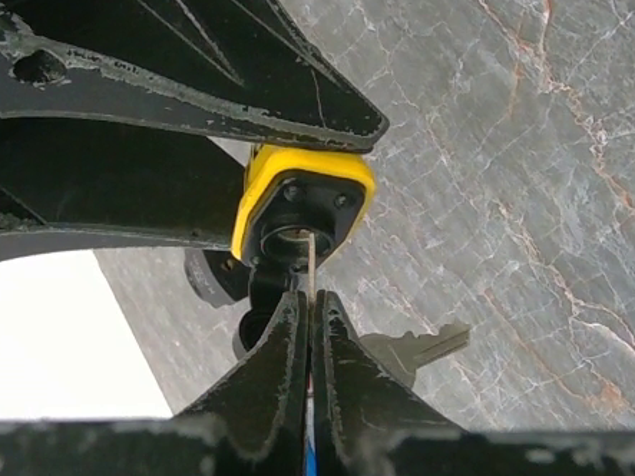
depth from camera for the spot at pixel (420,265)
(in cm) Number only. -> 31
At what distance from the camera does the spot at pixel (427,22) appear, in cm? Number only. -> 25
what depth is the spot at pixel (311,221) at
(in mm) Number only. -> 154
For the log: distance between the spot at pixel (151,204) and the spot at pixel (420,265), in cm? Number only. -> 17
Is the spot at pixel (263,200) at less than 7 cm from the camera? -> no
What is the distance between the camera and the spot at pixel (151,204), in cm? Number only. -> 17
